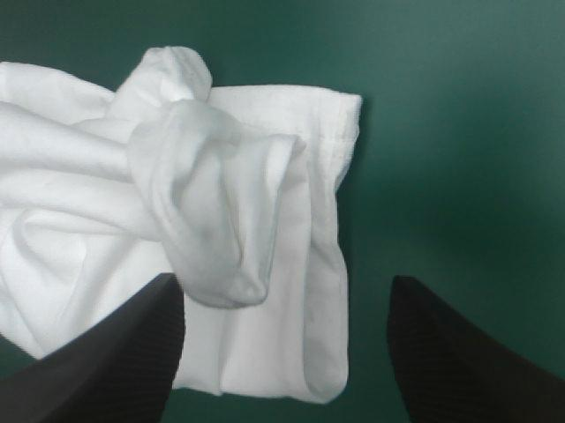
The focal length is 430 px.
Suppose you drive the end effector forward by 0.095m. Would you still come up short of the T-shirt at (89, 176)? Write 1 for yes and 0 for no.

0

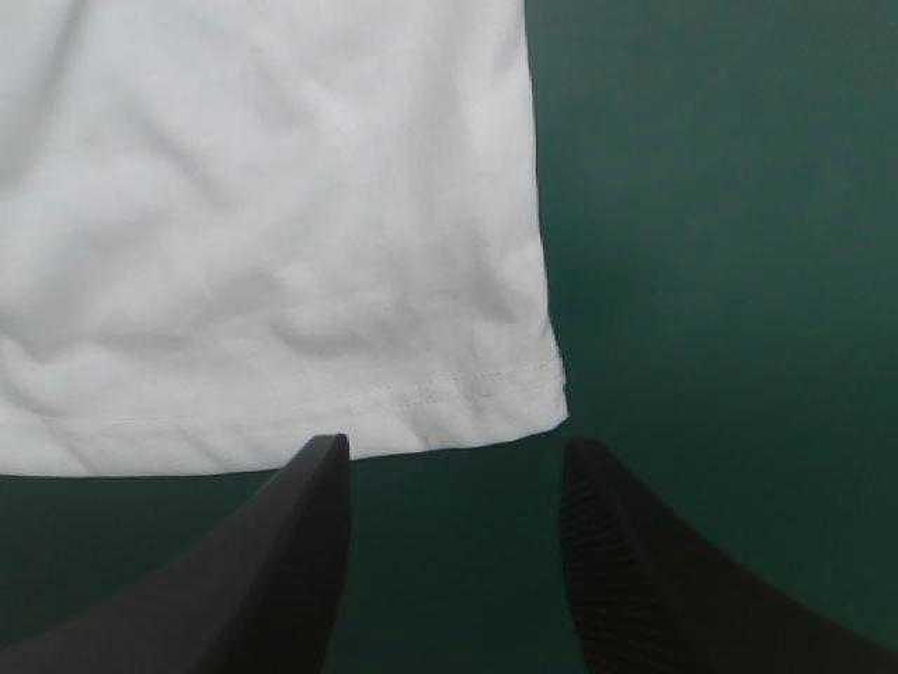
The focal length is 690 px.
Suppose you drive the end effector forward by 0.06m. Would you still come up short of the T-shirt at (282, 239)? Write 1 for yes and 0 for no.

1

